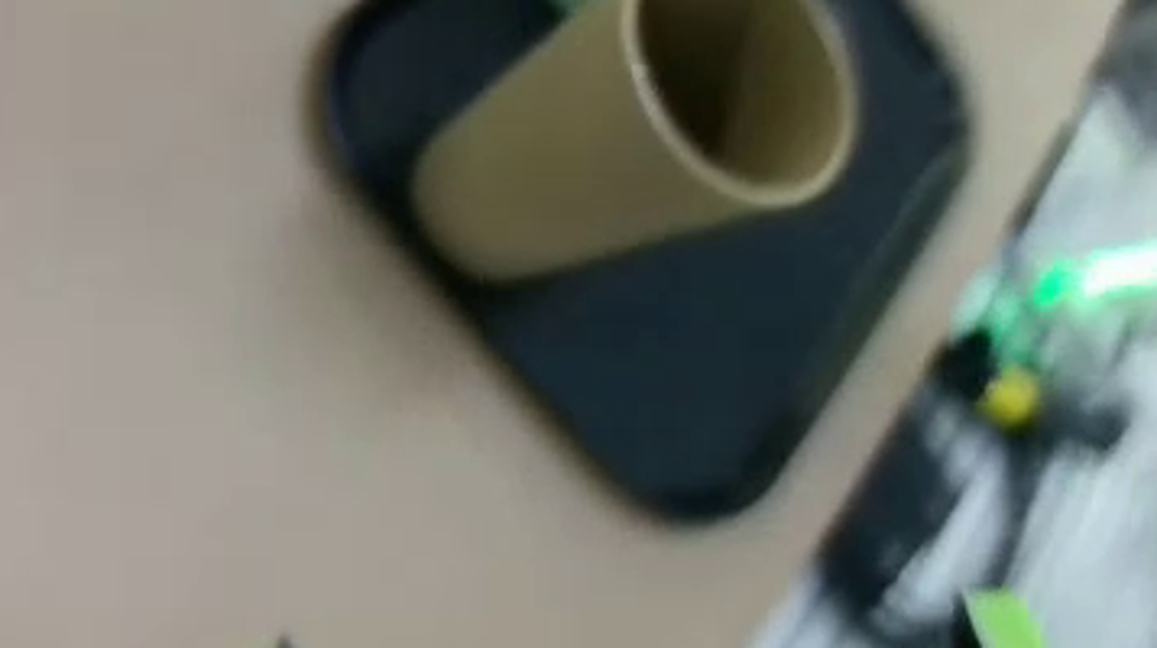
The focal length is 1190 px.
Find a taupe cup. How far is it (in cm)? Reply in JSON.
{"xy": [640, 115], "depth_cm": 31.5}
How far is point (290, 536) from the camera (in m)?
0.391
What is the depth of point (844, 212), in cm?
56.8
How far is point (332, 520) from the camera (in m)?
0.400
